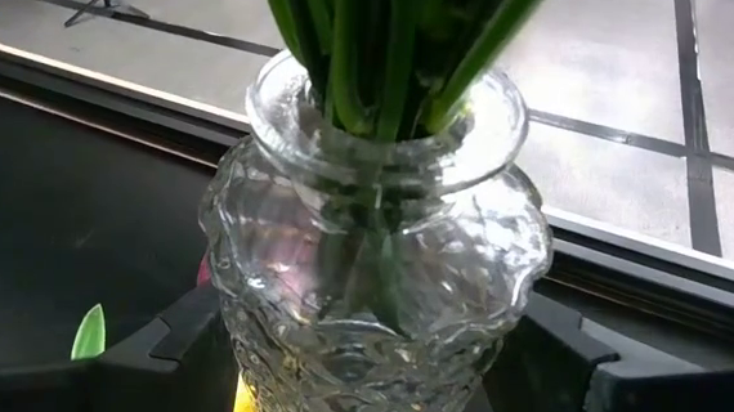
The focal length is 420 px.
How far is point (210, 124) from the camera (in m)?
0.234
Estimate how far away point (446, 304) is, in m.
0.067
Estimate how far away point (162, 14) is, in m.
2.122
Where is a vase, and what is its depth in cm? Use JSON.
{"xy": [375, 307], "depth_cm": 6.6}
